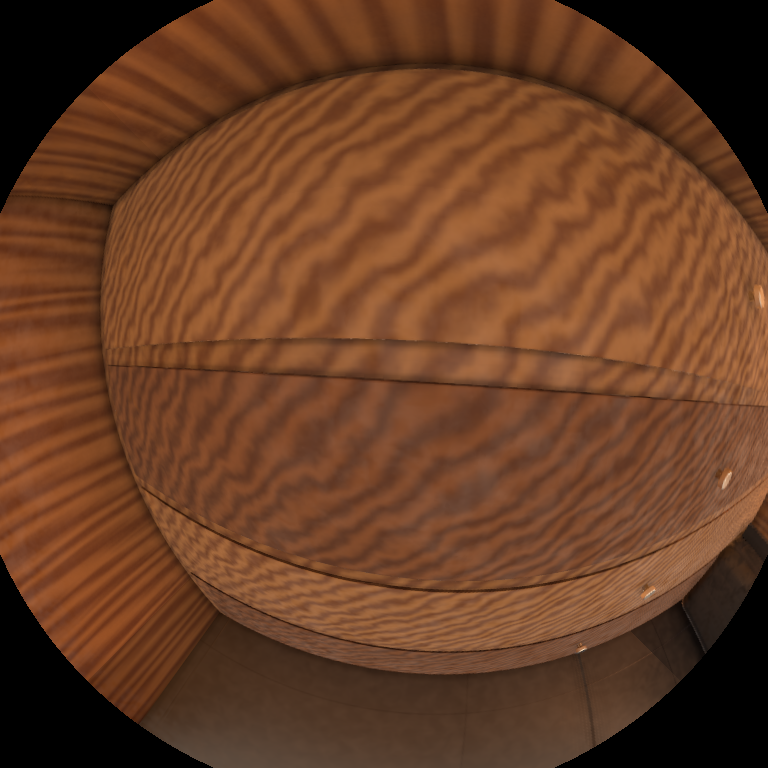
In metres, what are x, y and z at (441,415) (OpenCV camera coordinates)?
(0.043, 0.023, 0.184)

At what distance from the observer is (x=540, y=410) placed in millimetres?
169

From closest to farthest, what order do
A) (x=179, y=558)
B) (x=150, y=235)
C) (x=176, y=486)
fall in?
(x=150, y=235), (x=176, y=486), (x=179, y=558)

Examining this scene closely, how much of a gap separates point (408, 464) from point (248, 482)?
0.597 feet

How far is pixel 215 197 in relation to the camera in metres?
0.169

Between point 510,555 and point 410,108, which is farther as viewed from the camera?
point 510,555

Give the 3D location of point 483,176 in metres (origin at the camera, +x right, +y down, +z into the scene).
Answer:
(0.074, -0.155, 0.134)

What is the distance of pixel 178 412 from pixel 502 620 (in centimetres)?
56.2

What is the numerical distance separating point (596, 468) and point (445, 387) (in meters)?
0.174

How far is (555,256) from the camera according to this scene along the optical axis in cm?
14.0

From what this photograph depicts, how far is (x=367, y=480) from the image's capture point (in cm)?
20.9

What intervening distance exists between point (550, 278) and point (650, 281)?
4.72 inches

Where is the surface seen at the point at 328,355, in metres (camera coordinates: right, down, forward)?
(-0.043, -0.022, 0.193)

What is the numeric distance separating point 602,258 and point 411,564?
1.139 feet

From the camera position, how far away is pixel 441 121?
124 millimetres

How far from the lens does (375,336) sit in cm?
17.9

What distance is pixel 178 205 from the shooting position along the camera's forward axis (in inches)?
6.96

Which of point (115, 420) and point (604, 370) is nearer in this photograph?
point (604, 370)

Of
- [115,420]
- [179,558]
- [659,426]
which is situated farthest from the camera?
[179,558]

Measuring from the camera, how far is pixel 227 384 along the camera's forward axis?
213mm

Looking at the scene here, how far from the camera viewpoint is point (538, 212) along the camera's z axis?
0.438 ft

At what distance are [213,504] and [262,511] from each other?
0.100m

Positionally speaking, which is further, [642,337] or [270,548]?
[270,548]
